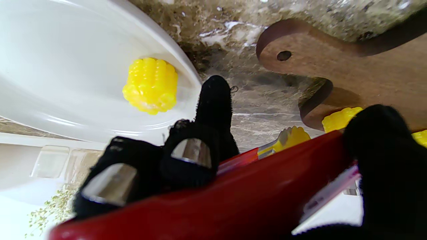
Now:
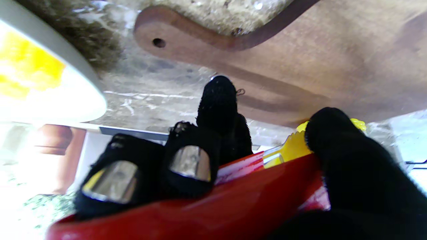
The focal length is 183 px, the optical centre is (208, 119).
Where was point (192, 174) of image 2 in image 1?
moved
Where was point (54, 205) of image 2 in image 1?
hidden
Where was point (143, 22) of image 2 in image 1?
[278, 35]
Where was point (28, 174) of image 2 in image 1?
hidden
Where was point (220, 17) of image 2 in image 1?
[352, 23]
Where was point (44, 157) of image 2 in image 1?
hidden
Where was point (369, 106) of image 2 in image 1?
out of view
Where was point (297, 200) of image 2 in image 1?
on the gripper
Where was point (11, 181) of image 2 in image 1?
hidden
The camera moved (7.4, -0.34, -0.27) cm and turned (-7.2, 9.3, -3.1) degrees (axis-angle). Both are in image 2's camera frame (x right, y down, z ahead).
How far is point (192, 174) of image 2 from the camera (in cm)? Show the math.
In image 1: it moved, so can't triangulate
Depth by eye ≈ 6.1 cm
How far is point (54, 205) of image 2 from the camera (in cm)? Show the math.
In image 1: hidden, so can't triangulate
Depth by eye ≈ 41.6 cm
